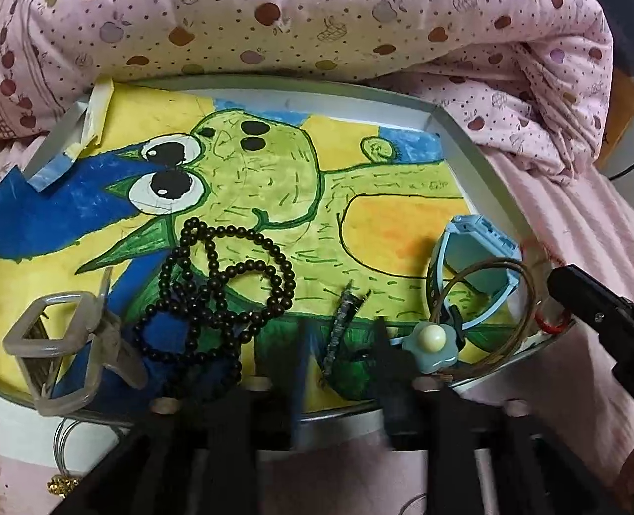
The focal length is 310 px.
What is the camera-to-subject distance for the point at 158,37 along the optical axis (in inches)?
6.03

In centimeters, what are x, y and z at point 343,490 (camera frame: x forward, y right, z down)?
(10.2, 0.9, 10.0)

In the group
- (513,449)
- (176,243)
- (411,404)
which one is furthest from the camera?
(176,243)

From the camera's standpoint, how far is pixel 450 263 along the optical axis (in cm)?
17.4

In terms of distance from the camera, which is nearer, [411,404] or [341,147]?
[411,404]

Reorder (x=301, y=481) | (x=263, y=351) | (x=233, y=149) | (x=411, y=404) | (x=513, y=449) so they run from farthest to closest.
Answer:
1. (x=233, y=149)
2. (x=263, y=351)
3. (x=301, y=481)
4. (x=411, y=404)
5. (x=513, y=449)

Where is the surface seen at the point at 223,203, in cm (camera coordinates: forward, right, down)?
(18.2, -5.8, -3.3)

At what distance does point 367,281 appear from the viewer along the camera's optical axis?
168mm

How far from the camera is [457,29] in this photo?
173 mm

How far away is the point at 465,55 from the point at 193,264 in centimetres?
34.0

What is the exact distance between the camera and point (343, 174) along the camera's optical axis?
21.8cm

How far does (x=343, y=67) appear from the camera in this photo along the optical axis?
224mm

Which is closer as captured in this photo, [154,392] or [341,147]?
[154,392]

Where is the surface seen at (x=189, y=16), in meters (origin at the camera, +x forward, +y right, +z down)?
(0.144, -0.090, -0.160)

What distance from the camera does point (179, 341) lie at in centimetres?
12.8

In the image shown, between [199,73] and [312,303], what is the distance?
0.211m

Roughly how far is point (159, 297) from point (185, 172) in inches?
3.73

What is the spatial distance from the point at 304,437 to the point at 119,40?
27.0 centimetres

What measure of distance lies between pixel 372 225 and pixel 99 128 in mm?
228

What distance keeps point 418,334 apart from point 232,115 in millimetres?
222

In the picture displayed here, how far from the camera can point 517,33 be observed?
0.178 metres

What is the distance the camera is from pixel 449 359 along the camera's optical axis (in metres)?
0.112

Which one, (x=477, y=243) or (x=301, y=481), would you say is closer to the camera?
(x=301, y=481)
